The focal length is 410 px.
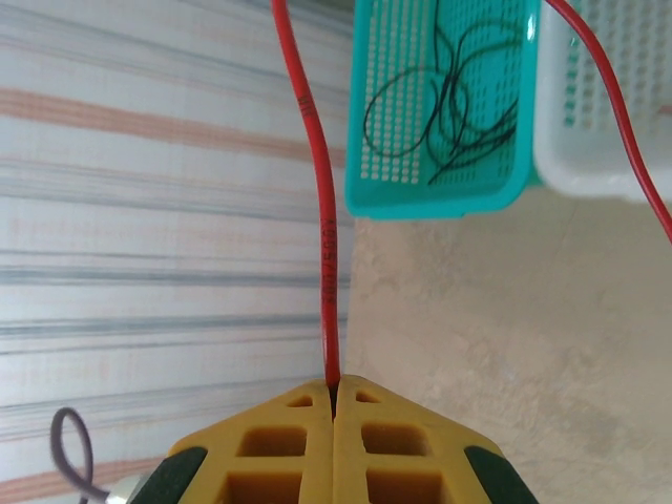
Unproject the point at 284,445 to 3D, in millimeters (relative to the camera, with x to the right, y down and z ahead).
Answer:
(-9, 35, 73)

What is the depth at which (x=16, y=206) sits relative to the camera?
54.4 centimetres

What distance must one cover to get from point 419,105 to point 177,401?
0.57 metres

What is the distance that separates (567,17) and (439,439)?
0.31m

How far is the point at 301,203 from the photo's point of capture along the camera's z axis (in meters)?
0.73

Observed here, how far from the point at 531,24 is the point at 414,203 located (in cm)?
17.5

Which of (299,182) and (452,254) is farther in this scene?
(299,182)

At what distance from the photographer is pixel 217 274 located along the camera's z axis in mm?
673

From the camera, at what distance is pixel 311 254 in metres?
0.74

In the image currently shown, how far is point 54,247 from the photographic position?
0.57 m

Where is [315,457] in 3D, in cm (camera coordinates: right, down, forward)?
(-0.3, 3.1, 6.2)

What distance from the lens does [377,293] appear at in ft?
2.07

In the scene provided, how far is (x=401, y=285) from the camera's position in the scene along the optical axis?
0.58 meters

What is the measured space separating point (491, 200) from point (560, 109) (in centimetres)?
7.4

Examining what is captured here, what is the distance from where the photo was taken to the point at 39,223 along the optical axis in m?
0.56

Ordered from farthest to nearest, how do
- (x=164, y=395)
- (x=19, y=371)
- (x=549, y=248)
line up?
(x=164, y=395) → (x=19, y=371) → (x=549, y=248)

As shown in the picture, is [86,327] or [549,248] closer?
[549,248]
